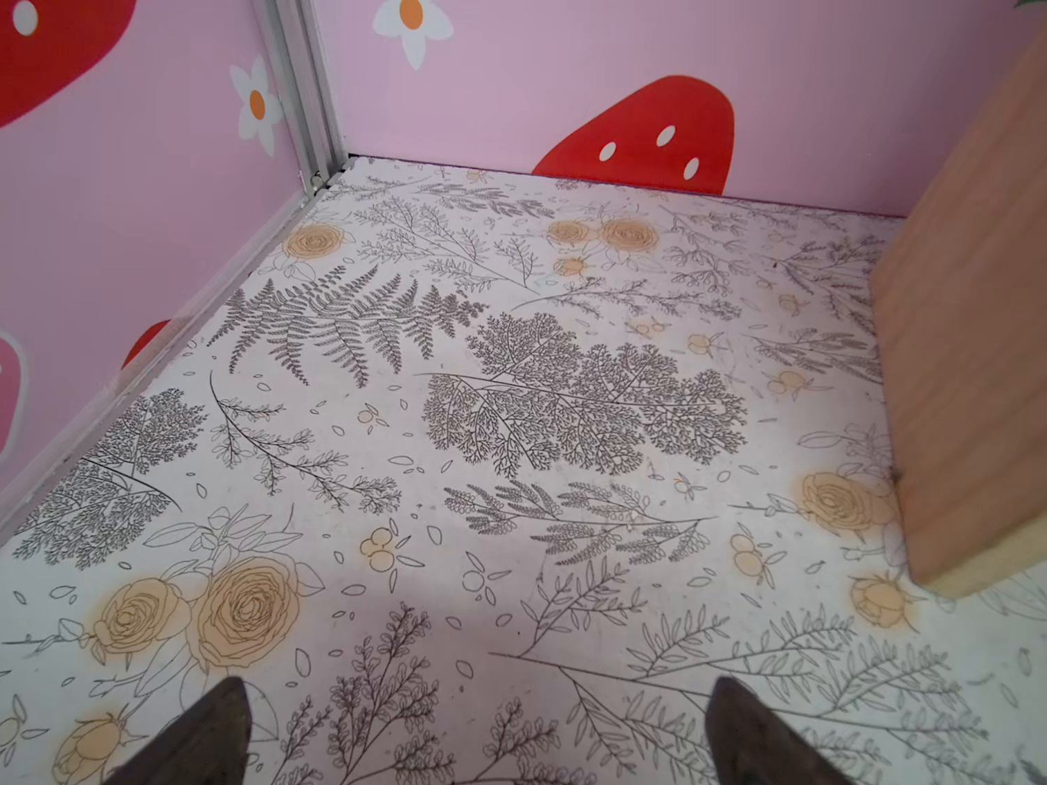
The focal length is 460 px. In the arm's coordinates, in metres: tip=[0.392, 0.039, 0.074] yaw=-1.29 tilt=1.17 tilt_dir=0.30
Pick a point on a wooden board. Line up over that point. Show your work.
Wooden board: pixel (1020, 278)
Where the gripper would land: (486, 761)
Gap right in the picture ≈ 0.189 m
Gap up in the picture ≈ 0.119 m
Picture right, in the arm's axes = (cos(yaw), sin(yaw)) = (cos(-1.29), sin(-1.29)) = (0.277, -0.961)
Picture up, in the arm's axes = (-sin(yaw), cos(yaw)) = (0.961, 0.277)
Move = gap right · picture right + gap up · picture up = 0.189 · (0.277, -0.961) + 0.119 · (0.961, 0.277) = (0.167, -0.149) m
New position = tip + move = (0.392, 0.039) + (0.167, -0.149) = (0.559, -0.110) m
Distance to move = √(0.167² + (-0.149)²) = 0.224 m
Lined up already (within 0.02 m)? 0.224 ≥ 0.02, so no
